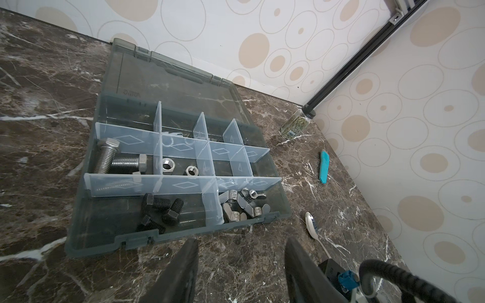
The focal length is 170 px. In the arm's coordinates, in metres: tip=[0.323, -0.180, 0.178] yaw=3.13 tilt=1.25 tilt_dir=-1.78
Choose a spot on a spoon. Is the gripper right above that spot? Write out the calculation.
Spoon: pixel (312, 225)
Where the gripper would land: (163, 284)
Gap right in the picture ~ 0.279 m
Gap up in the picture ~ 0.109 m
Picture right, in the arm's axes = (cos(yaw), sin(yaw)) = (cos(3.13), sin(3.13)) = (-1.000, 0.012)
Picture up, in the arm's axes = (-sin(yaw), cos(yaw)) = (-0.012, -1.000)
Move = gap right * picture right + gap up * picture up = 0.279 * (-1.000, 0.012) + 0.109 * (-0.012, -1.000) = (-0.280, -0.106) m
New position = tip + move = (0.323, -0.180) + (-0.280, -0.106) = (0.043, -0.286) m
Distance to move = sqrt((-0.280)**2 + (-0.106)**2) = 0.299 m
Lined up (within 0.02 m)? 0.299 >= 0.02, so no
